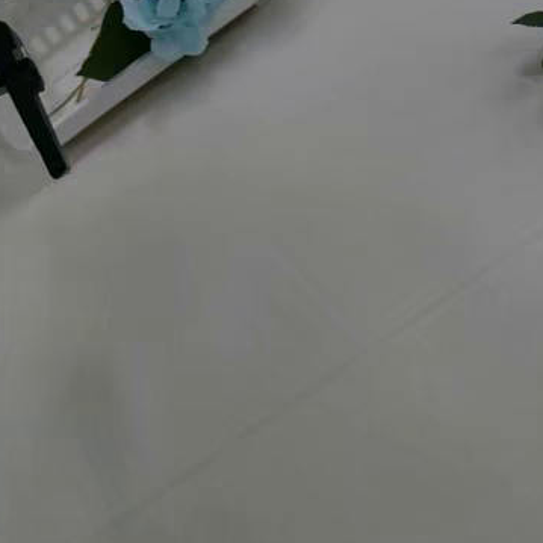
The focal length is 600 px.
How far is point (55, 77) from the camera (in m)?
0.78
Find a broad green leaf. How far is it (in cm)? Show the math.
Position in the image: (114, 47)
Edge pixels: (97, 38), (139, 57)
Size in the image = sqrt((139 - 97)**2 + (57 - 38)**2) = 46 px
Physical size ~ 4.6 cm
Distance from the camera = focal length * physical size / size in the image = 600 * 4.6 / 46 = 60.0 cm
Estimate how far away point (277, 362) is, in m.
0.40
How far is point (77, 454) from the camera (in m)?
0.44
